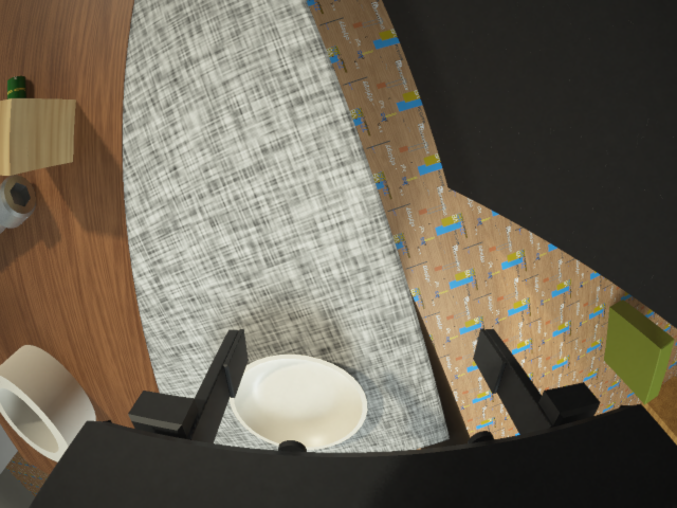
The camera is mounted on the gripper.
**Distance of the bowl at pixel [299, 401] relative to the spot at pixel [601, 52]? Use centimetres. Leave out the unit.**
38.9

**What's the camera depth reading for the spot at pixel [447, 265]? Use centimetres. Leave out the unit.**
105.7

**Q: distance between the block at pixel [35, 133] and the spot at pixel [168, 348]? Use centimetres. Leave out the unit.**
15.6

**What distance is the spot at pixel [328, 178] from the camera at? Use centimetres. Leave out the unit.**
16.2

